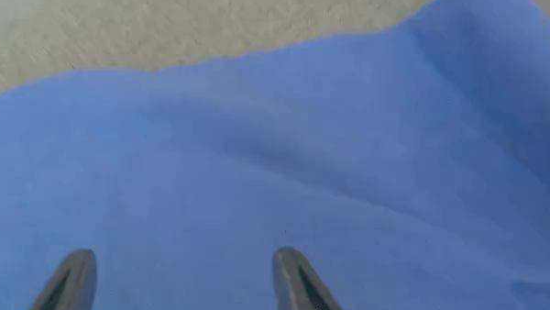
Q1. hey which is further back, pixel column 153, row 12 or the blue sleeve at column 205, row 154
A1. pixel column 153, row 12

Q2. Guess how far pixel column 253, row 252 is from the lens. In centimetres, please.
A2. roughly 14.4 cm

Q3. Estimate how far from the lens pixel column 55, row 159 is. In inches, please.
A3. roughly 5.9 in

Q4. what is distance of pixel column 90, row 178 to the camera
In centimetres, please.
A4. roughly 14.8 cm

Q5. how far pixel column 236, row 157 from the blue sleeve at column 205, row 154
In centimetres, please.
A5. roughly 1.1 cm

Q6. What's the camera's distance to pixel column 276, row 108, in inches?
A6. roughly 6.6 in

